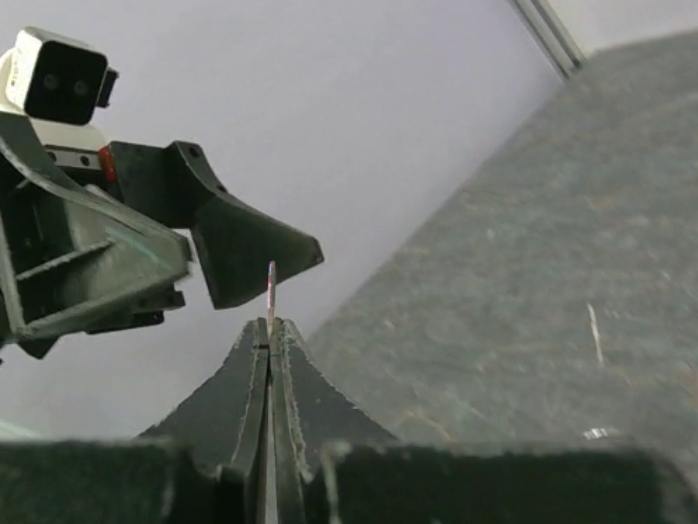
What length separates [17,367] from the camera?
0.75 m

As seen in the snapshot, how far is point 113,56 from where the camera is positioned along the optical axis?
72.3cm

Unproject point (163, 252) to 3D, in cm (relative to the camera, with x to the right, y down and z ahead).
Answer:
(-6.9, -0.4, 21.8)

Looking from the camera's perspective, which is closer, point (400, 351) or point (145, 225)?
point (145, 225)

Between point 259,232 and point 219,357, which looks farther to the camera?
point 219,357

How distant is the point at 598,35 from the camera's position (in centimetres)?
85.5

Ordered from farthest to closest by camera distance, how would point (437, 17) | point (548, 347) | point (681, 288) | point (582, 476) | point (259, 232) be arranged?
point (437, 17) > point (548, 347) > point (681, 288) > point (259, 232) > point (582, 476)

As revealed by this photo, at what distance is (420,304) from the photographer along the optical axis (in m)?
0.68

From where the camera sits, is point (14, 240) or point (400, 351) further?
point (400, 351)

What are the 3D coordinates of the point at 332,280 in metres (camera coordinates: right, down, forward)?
(-0.027, 0.026, 0.878)

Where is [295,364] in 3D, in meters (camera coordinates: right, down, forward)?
(-0.010, 0.018, 0.109)

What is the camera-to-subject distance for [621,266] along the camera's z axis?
514 mm

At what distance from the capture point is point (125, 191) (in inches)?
11.97

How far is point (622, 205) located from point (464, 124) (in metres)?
0.37

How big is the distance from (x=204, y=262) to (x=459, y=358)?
1.004 ft

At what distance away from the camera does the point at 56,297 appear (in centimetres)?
24.0

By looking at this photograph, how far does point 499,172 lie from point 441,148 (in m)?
0.13

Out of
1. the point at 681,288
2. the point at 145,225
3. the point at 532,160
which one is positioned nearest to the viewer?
the point at 145,225

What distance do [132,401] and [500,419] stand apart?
0.54 m

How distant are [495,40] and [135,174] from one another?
712 millimetres

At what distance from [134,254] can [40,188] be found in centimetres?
6.1

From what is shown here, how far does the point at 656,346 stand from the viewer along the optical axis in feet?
1.42

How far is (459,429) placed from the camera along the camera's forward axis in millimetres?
495
